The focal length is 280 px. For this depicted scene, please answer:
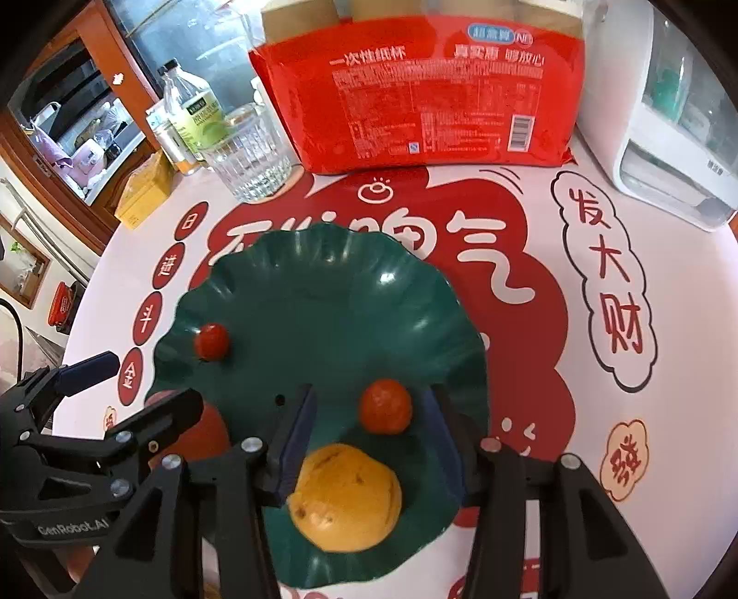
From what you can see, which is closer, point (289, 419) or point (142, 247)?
point (289, 419)

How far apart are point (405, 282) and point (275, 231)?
0.109m

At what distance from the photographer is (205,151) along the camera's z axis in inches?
8.20

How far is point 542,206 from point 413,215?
11.8 cm

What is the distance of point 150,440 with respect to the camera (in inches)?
2.91

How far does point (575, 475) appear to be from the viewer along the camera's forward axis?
56mm

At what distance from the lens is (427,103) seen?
17.3 centimetres

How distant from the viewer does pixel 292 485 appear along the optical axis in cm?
7.4

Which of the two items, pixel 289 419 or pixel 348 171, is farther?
pixel 348 171

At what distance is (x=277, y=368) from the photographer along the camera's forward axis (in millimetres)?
177

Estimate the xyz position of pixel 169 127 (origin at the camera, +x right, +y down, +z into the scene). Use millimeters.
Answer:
(-307, -291, 274)

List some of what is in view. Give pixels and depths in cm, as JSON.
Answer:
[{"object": "cherry tomato", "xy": [211, 341], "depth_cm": 17.7}, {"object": "dark green wavy plate", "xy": [323, 258], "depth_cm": 18.9}, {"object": "orange", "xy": [346, 498], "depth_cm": 9.8}]

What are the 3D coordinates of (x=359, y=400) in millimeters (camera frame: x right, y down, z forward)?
(-6, 48, 158)

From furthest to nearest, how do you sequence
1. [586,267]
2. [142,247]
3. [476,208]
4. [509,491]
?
1. [142,247]
2. [476,208]
3. [586,267]
4. [509,491]

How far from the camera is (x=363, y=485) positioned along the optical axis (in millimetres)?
103

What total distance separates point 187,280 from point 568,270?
0.344 m

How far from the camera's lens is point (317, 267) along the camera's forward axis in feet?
0.626

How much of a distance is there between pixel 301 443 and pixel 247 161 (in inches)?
10.48
